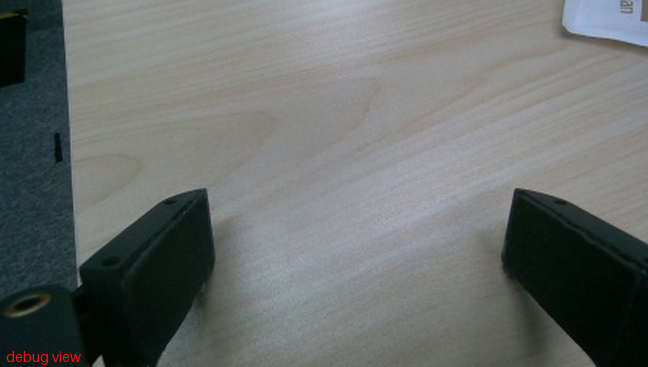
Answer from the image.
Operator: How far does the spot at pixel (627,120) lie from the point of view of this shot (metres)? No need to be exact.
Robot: around 0.12m
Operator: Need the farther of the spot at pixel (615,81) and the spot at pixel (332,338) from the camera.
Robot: the spot at pixel (615,81)
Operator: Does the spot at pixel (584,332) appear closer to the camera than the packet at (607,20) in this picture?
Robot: yep
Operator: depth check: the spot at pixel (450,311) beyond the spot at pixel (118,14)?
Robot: nope
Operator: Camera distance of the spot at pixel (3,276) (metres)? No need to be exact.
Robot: around 0.66m
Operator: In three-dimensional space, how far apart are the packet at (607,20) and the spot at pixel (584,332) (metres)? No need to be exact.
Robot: around 0.14m
